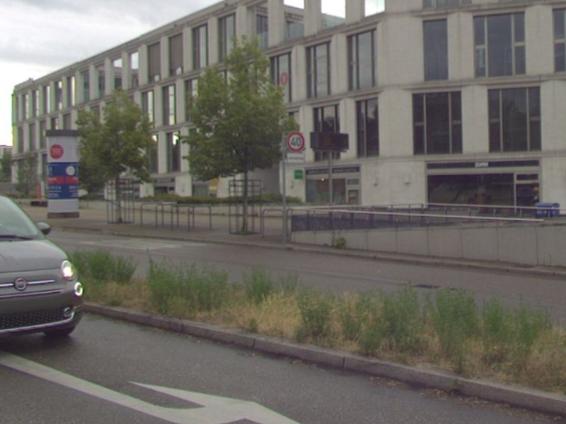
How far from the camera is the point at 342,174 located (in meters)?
43.7

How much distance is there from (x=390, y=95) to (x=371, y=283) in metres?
27.7

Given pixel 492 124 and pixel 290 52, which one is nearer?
pixel 492 124

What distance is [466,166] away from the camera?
38.4 metres

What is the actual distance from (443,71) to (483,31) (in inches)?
185

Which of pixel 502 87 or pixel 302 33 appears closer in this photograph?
pixel 502 87

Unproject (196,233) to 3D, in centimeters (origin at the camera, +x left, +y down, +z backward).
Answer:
(311, 75, -2726)

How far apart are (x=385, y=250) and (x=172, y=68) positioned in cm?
4735

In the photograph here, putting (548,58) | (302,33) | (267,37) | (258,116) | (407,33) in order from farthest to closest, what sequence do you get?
(267,37) → (302,33) → (407,33) → (548,58) → (258,116)

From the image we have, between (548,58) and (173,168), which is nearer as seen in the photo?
(548,58)

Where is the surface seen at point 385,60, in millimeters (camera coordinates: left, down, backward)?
(-5795, -8262, -40066)

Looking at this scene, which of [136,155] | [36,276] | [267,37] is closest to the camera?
[36,276]

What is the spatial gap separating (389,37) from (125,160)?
57.2 ft

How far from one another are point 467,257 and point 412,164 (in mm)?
23265

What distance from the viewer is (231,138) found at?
24208 millimetres

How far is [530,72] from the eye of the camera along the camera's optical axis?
36902 millimetres

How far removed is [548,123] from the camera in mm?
36573

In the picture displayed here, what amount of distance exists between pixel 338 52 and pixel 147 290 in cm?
3523

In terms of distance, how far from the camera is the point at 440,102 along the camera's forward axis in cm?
4018

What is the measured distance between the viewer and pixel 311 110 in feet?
152

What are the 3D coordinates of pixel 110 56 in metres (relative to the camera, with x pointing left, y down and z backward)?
(16.73, -14.93, -73.44)

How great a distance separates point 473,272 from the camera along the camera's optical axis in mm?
15818

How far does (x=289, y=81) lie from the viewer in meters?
48.7
